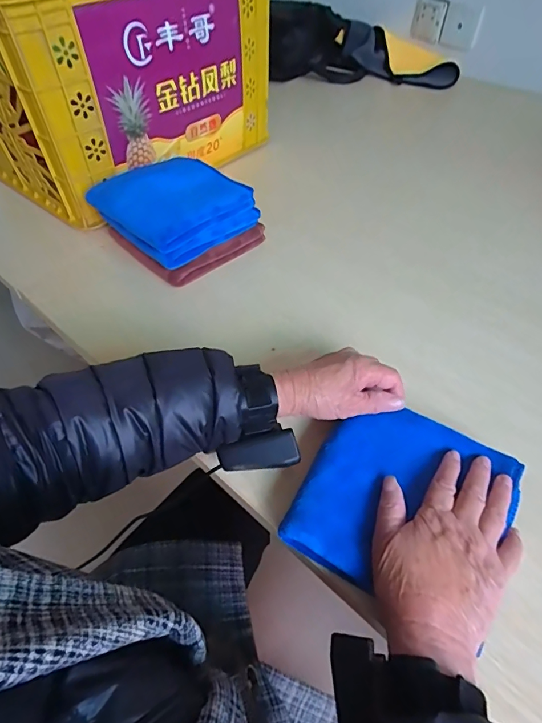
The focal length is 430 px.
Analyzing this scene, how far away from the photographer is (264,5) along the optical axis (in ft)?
2.598

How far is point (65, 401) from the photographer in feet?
1.022

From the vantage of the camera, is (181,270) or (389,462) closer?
(389,462)

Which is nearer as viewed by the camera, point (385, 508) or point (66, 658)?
point (66, 658)

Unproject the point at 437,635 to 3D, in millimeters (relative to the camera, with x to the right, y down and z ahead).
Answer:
(105, 172, 270)

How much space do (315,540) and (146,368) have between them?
194 mm

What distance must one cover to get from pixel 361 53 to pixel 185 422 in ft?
4.836

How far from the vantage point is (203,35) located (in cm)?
71.6

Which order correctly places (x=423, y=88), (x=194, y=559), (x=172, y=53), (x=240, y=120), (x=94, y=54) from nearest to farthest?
(x=194, y=559)
(x=94, y=54)
(x=172, y=53)
(x=240, y=120)
(x=423, y=88)

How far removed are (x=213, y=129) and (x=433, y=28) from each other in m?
0.917

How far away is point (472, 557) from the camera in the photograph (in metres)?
0.314

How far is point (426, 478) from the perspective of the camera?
37.7cm

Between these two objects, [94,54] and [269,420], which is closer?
[269,420]

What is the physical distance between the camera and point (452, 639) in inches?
10.69

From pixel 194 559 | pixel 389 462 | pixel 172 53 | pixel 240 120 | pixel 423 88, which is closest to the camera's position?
pixel 389 462

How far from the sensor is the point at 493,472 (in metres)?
0.382

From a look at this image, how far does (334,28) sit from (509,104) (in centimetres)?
69.2

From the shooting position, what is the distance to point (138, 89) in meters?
0.662

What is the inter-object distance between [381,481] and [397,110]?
128.3 centimetres

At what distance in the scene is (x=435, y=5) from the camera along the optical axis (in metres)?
1.242

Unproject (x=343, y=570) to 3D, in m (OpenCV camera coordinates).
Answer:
(0.056, 0.161, 0.330)

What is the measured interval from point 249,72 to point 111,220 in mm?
459

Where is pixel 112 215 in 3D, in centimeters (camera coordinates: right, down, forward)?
(-22.5, -20.7, 60.9)
